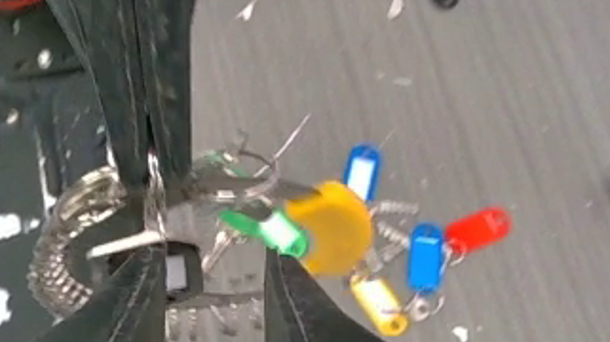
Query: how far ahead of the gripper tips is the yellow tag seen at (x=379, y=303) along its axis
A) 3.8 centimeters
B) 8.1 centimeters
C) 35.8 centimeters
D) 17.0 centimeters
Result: D) 17.0 centimeters
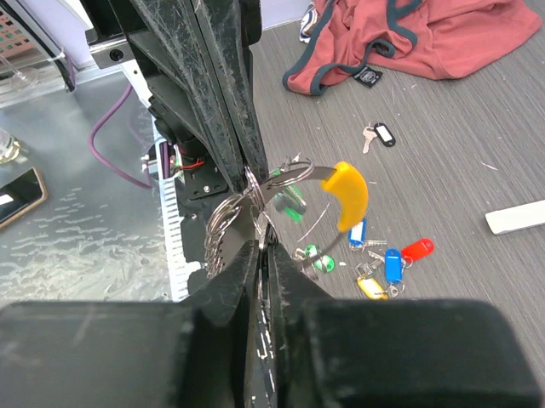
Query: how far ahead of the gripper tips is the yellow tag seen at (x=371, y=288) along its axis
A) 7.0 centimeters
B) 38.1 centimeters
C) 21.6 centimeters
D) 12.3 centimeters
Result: D) 12.3 centimeters
